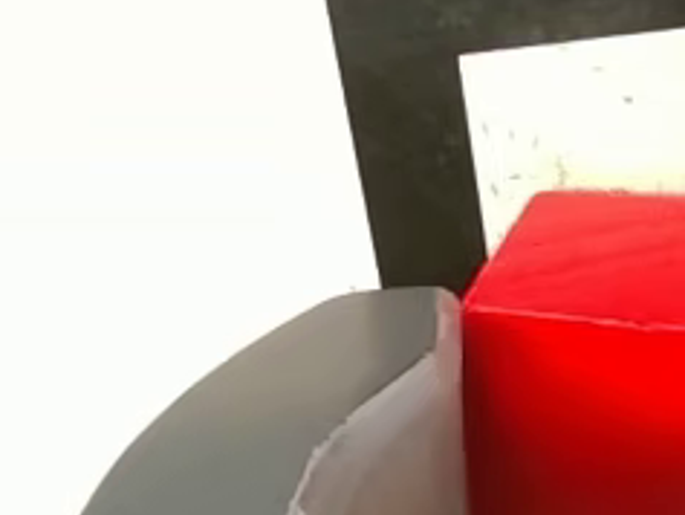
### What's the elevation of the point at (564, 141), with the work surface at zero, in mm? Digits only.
0

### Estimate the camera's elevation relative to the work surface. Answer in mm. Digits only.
160

